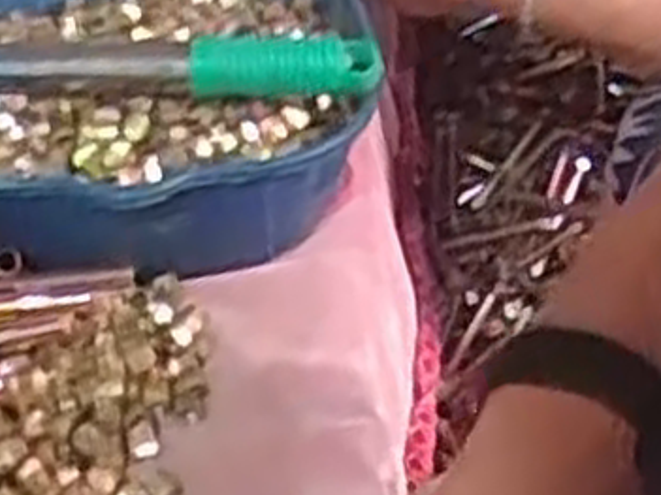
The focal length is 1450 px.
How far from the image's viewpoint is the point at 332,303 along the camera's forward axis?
26.02 inches

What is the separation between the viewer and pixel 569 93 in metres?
1.211

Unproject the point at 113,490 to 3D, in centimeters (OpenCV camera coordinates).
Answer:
(-8.6, 9.6, 57.8)

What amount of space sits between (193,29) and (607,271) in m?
0.352

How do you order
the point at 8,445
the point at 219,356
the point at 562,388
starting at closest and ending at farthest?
the point at 562,388
the point at 8,445
the point at 219,356

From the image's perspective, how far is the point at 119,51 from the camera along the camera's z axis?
670 millimetres

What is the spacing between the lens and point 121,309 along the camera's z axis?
2.113 ft

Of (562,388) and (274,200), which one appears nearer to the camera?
(562,388)

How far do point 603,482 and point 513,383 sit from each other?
4.5 centimetres

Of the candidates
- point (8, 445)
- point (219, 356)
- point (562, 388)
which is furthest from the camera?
point (219, 356)

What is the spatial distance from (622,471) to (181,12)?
0.416 meters

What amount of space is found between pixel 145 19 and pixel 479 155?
0.552 metres

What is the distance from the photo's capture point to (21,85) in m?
0.671

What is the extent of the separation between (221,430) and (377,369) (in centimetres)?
7.3

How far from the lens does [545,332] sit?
1.437ft

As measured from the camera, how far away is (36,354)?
610mm

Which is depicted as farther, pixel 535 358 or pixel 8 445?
pixel 8 445

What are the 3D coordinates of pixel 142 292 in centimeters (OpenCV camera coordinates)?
(-8.6, 2.1, 66.3)

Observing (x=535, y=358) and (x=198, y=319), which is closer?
(x=535, y=358)

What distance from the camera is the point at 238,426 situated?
0.606 m

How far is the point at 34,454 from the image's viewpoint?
0.585 m

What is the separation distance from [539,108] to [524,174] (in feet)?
0.188

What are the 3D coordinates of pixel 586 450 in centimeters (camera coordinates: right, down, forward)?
(7.0, 5.5, 40.0)
